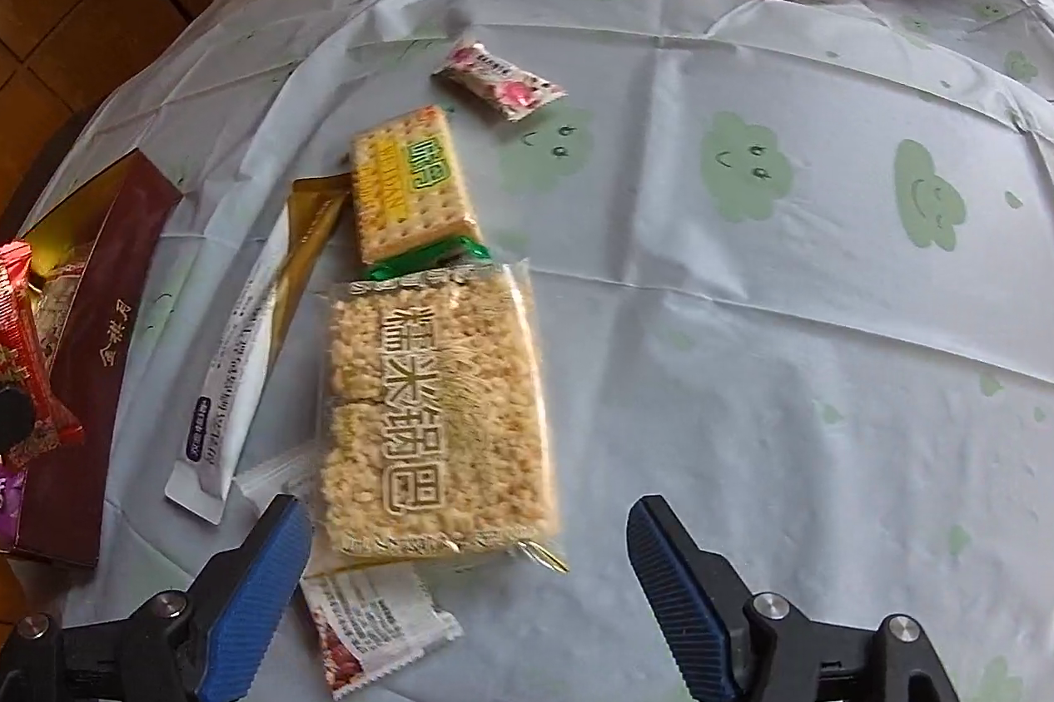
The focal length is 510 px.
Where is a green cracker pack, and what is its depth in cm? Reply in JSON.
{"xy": [408, 187], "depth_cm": 21.1}
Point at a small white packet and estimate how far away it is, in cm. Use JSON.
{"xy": [379, 620], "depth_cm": 14.8}
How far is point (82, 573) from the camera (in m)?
0.213
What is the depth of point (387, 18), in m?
0.308
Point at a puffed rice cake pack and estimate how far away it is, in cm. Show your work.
Location: (437, 412)
Opposite edges: (325, 424), (545, 406)
Size in the image = √((545 − 325)² + (424 − 406)²) = 221 px
Physical size ≈ 7.3 cm
Depth = focal length × physical size / size in the image = 510 × 7.3 / 221 = 16.8 cm
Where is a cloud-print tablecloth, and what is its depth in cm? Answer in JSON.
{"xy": [812, 320], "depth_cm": 15.7}
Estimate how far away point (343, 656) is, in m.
0.146
